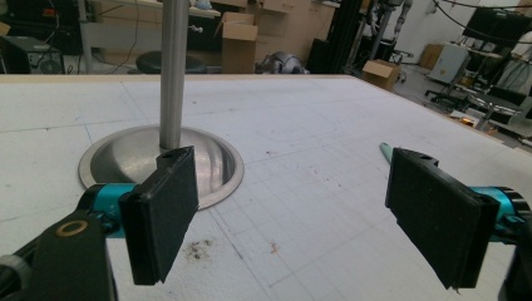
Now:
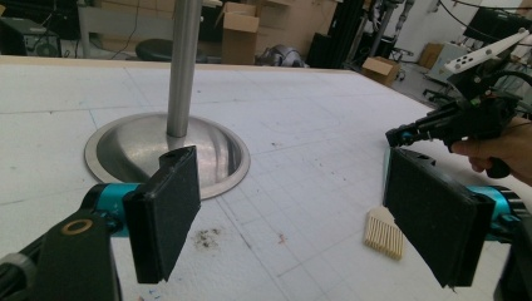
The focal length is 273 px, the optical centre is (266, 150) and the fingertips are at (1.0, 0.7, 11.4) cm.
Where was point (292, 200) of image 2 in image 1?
[286, 208]
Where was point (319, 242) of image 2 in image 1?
[312, 250]
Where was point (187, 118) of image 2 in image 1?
[180, 129]
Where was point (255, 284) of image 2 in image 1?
[246, 295]
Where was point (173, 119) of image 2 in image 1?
[166, 130]
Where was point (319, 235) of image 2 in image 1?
[312, 243]
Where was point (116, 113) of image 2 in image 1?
[111, 127]
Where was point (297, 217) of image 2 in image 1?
[291, 226]
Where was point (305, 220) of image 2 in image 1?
[298, 228]
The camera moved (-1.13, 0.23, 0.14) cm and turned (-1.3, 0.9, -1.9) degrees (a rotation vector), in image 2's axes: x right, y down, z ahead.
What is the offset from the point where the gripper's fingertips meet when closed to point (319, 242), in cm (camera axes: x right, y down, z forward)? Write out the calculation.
In image 1: (312, 250)
Lens distortion: small
With the camera's turn undone = (312, 250) rotated by (1.3, -0.9, 1.9) degrees = (304, 244)
Shift in x = 304 - 319 = -15 px
Pixels from centre = 304 - 266 = 38 px
Depth = (focal length · move right - pixels from centre · move ahead) / shift = (273 · (-1.13) - 38 · 0.14) / (-15) = (-308.49 - 5.32) / (-15) = -313.81 / (-15) = 20.9 cm
Right of the camera = (x - centre x) · depth / focal length = (319 - 266) · 20.9 / 273 = 4.1 cm
Down from the camera = (y - centre y) · depth / focal length = (242 - 150) · 20.9 / 273 = 7.0 cm
From the fingertips = (right, down, depth) - fingertips = (4.1, 7.0, 20.9) - (1.0, 0.7, 11.4) = (3.1, 6.3, 9.5) cm
Would closing now pinch that exact spot? no
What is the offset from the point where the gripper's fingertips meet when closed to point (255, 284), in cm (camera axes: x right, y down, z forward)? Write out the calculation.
In image 1: (246, 295)
Lens distortion: small
With the camera's turn undone = (246, 295) rotated by (1.3, -0.9, 1.9) degrees = (237, 287)
Shift in x = 237 - 255 = -18 px
Pixels from centre = 237 - 266 = -29 px
Depth = (focal length · move right - pixels from centre · move ahead) / shift = (273 · (-1.13) - (-29) · 0.14) / (-18) = (-308.49 - (-4.06)) / (-18) = -304.43 / (-18) = 16.9 cm
Right of the camera = (x - centre x) · depth / focal length = (255 - 266) · 16.9 / 273 = -0.7 cm
Down from the camera = (y - centre y) · depth / focal length = (284 - 150) · 16.9 / 273 = 8.3 cm
From the fingertips = (right, down, depth) - fingertips = (-0.7, 8.3, 16.9) - (1.0, 0.7, 11.4) = (-1.7, 7.6, 5.5) cm
Would closing now pinch that exact spot? no
